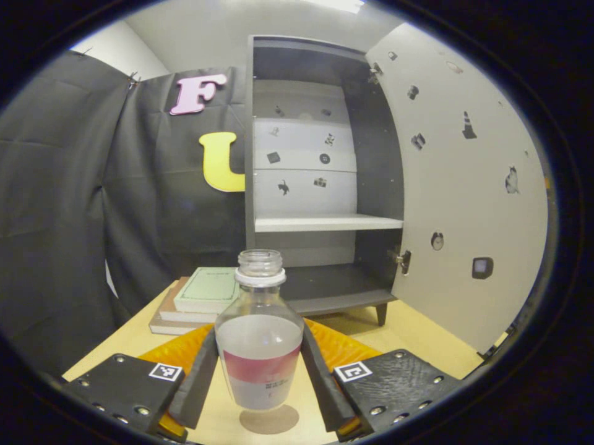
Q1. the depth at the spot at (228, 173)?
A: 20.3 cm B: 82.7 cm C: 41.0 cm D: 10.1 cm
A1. B

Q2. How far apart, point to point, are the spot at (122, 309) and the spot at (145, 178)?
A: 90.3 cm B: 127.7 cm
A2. A

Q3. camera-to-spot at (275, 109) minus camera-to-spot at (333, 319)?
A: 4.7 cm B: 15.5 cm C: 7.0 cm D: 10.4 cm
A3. D

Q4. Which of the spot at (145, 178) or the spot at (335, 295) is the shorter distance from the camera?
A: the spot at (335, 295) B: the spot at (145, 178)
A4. A

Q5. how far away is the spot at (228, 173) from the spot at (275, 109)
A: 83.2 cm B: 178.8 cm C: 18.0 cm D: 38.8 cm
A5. D

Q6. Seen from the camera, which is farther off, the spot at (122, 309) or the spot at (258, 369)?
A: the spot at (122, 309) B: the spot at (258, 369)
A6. A

